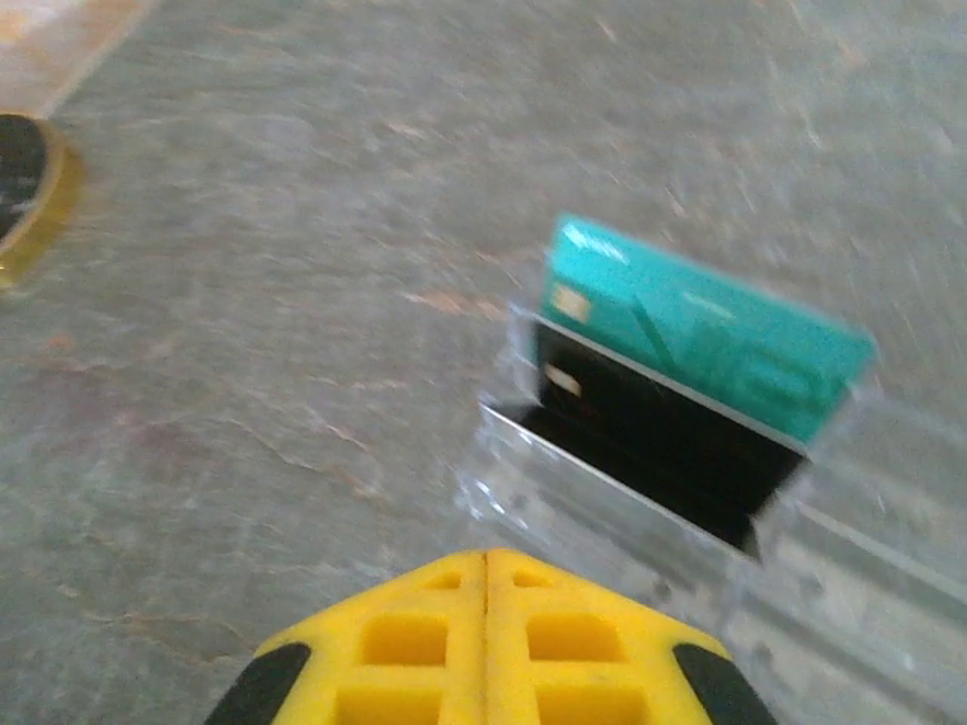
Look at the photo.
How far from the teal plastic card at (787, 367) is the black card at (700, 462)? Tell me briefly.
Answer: ~4 centimeters
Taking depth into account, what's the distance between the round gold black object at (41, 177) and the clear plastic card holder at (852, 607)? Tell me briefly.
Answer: Looks like 51 centimeters.
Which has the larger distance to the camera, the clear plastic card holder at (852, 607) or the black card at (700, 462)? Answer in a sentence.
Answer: It would be the clear plastic card holder.
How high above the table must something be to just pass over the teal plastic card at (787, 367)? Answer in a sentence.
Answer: Its top is 11 centimeters up.
